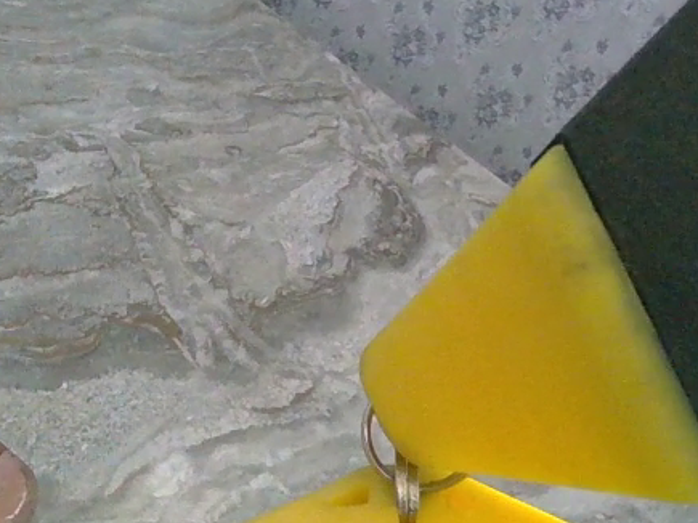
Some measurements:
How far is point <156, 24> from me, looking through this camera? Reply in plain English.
The distance from the camera to point <156, 24> is 56.1 cm.
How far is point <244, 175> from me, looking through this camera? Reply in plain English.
The distance from the camera to point <244, 175> is 46.2 cm.
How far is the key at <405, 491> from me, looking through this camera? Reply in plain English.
The distance from the camera to the key at <405, 491> is 7.9 cm.
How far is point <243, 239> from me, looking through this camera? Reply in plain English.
The distance from the camera to point <243, 239> is 41.4 cm.
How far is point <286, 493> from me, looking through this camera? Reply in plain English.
The distance from the camera to point <286, 493> is 30.2 cm.
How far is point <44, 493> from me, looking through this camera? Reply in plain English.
The distance from the camera to point <44, 493> is 26.2 cm.
